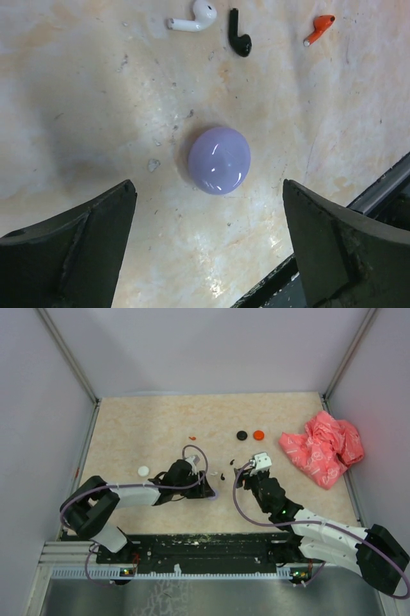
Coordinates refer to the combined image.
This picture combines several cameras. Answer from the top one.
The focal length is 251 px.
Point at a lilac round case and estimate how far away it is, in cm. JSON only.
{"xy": [219, 160], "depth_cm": 17.0}
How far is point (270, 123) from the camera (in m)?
0.218
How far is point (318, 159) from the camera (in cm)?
26.8
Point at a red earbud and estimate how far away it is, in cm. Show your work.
Pixel: (320, 29)
Opposite edges: (303, 42), (329, 15)
Apparent size = sqrt((329 - 303)^2 + (42 - 15)^2) = 37 px
Physical size: about 3.1 cm
Distance = focal length * physical size / apparent size = 251 * 3.1 / 37 = 21.0 cm
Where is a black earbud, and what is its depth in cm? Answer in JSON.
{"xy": [240, 35], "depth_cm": 18.4}
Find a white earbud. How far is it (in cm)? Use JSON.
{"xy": [202, 20], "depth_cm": 15.7}
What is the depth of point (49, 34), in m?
0.123
